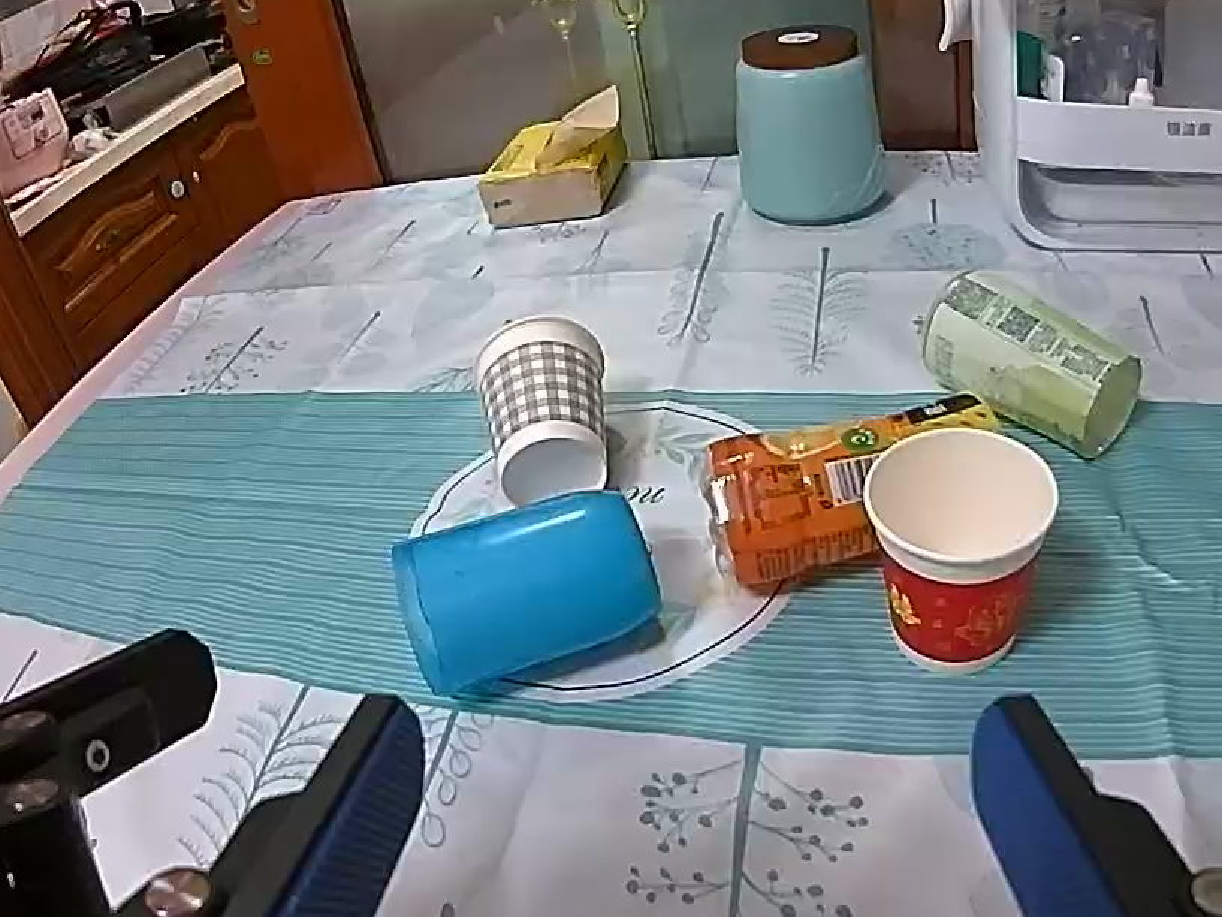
Operator: how big is the blue cup at pixel <515, 591> lengthwise
Answer in meters. Leave out the unit.
Robot: 0.101
Operator: Would the blue cup at pixel <515, 591> go between two walls 0.1 metres apart?
Robot: yes
Operator: I'd like the distance from the camera to the blue cup at pixel <515, 591>. Answer in meters. Leave out the unit.
Robot: 0.351
